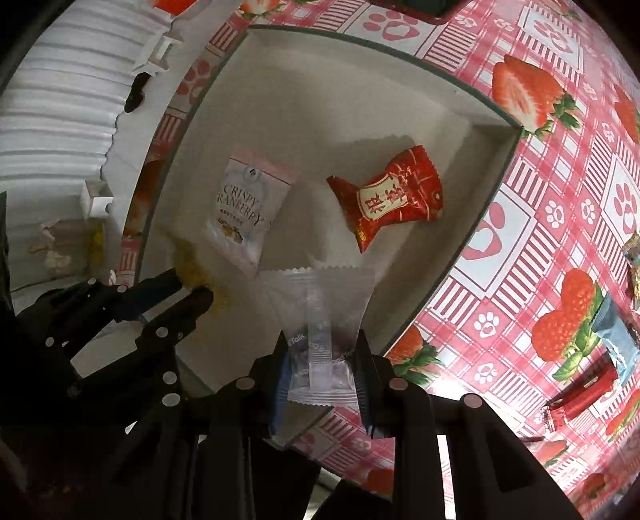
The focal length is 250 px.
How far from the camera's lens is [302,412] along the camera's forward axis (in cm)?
19.2

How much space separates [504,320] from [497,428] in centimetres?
11.3

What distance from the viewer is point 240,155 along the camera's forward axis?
0.486 ft

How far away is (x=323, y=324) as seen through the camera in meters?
0.103

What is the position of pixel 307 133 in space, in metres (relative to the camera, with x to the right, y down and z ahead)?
(-0.010, -0.095, 0.148)

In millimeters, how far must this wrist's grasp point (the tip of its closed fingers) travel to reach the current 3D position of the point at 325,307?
35

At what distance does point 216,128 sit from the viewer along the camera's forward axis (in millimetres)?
164

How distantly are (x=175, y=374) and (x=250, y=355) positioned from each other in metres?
0.108

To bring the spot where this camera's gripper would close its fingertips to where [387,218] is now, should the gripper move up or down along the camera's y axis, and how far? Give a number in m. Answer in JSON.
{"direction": "up", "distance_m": 0.067}

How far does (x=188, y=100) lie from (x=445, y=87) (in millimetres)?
201

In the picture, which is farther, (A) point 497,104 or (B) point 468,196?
(B) point 468,196

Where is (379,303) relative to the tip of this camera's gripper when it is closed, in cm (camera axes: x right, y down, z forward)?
(3.6, -1.7, 3.0)

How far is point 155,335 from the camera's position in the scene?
107 millimetres

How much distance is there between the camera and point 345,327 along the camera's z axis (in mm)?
102

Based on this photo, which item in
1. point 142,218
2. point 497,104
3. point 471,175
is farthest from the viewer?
point 142,218

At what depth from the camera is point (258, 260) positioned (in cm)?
17.1

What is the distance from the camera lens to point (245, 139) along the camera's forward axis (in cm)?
16.1

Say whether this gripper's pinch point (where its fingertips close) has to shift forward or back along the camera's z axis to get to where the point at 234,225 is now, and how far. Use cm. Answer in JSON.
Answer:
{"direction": "forward", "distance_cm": 2.9}

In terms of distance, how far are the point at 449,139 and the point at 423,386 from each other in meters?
0.174

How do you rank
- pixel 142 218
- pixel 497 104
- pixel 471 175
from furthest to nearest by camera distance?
pixel 142 218, pixel 471 175, pixel 497 104

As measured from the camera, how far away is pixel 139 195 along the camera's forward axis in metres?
0.177

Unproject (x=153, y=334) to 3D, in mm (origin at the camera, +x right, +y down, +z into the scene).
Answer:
(-91, 32, 108)

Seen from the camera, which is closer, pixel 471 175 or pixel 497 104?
pixel 497 104

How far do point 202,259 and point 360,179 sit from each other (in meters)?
0.138

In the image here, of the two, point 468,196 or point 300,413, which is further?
point 300,413

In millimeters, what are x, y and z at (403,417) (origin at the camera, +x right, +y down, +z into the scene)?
(24, 42, 60)

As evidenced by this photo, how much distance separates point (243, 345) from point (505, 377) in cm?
21.6
